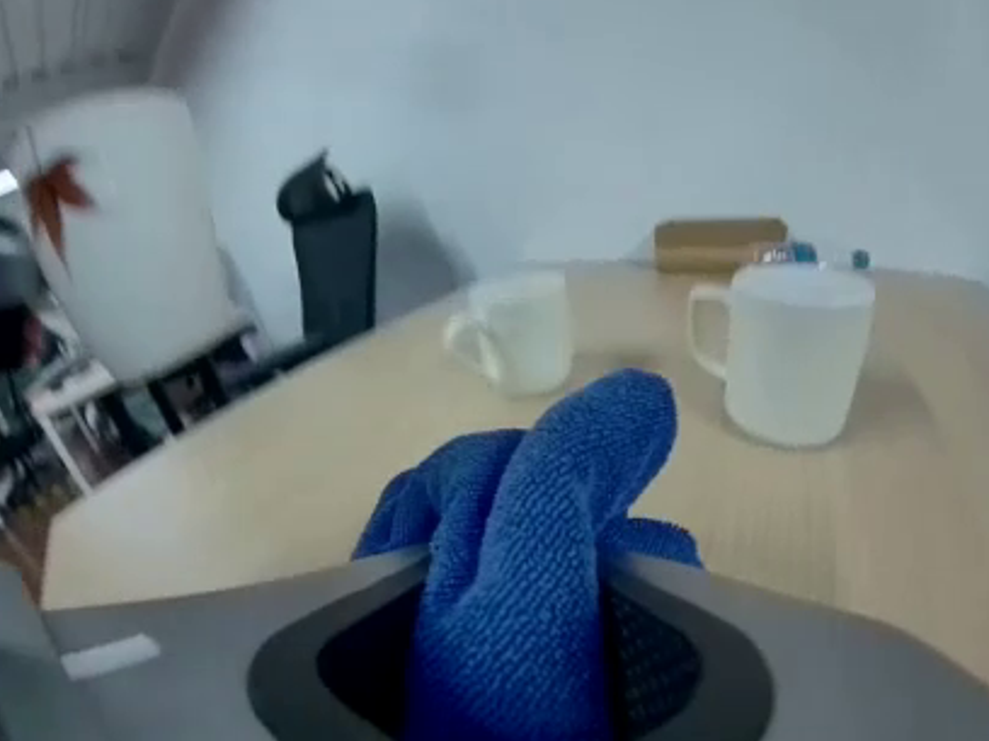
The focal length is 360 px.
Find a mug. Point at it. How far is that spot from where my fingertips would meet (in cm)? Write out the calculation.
Where the fingertips would meet: pixel (502, 541), depth ~ 10.7 cm
Mug: pixel (512, 332), depth ~ 29.7 cm
Ahead = object depth - fingertip depth = 29.7 - 10.7 = 19.0 cm
Right of the fingertips ~ -0.3 cm
Down from the fingertips ~ -8.3 cm
Distance = sqrt(ahead**2 + right**2 + down**2) = sqrt(19.0**2 + (-0.3)**2 + (-8.3)**2) = 20.7 cm
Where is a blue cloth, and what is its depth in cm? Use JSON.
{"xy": [517, 514], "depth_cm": 7.9}
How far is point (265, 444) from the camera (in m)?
0.317
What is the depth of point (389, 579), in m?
0.076
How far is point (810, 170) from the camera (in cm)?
50.1
